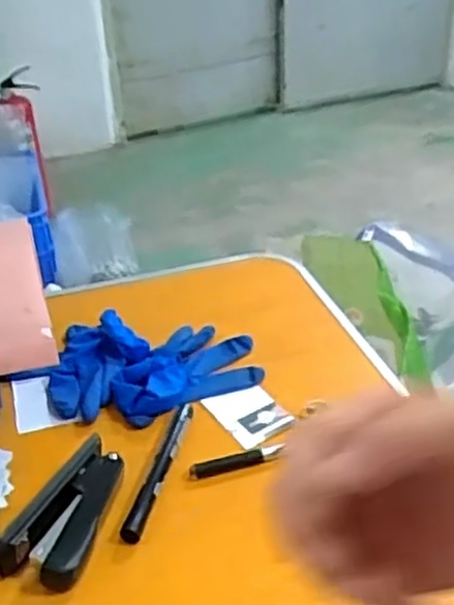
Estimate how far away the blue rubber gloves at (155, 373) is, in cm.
71.9
